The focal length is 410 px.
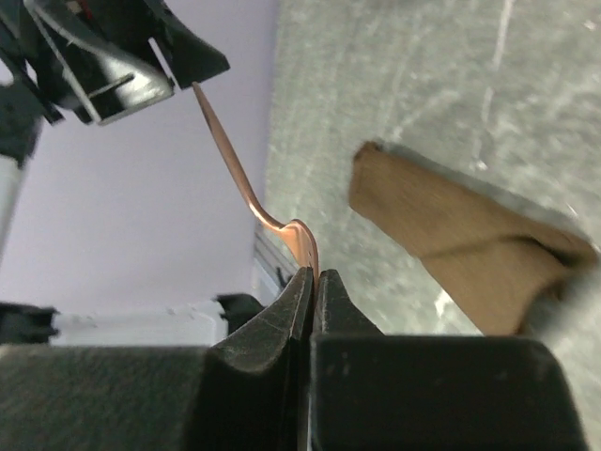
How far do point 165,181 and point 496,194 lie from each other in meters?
0.60

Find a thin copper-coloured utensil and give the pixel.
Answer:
(235, 174)

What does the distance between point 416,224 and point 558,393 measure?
1.145 feet

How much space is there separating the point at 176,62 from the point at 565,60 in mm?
309

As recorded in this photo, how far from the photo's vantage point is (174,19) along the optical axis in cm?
35.5

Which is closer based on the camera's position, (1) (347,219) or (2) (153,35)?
(2) (153,35)

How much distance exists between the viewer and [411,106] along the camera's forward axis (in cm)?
40.7

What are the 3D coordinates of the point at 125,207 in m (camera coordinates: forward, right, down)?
(0.752, -0.309, -0.033)

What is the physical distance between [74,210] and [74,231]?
3.7cm

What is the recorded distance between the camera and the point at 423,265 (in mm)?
368

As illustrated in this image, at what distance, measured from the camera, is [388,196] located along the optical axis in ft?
1.33

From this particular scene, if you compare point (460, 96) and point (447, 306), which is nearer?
point (460, 96)

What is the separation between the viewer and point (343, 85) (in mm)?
527

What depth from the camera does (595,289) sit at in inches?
9.84

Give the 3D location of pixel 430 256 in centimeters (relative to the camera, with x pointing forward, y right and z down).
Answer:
(35.5, 11.6, 2.8)

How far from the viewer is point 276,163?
756mm

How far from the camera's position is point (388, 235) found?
418 mm

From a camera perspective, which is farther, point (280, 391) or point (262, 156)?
point (262, 156)
